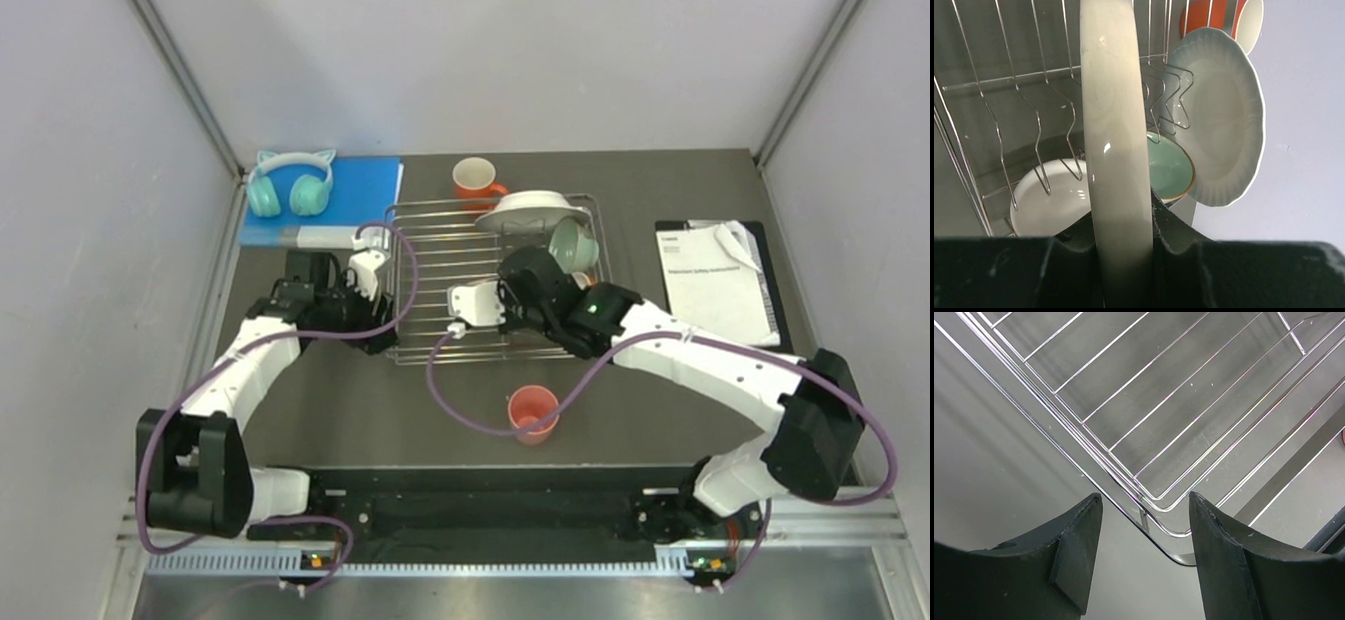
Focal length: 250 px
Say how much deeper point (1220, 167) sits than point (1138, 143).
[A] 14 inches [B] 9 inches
[B]
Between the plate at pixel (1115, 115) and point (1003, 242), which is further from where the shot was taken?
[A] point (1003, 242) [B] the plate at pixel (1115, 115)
[B]
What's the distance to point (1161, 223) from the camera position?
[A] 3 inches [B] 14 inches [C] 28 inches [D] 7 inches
[A]
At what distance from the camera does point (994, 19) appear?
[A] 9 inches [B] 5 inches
[A]
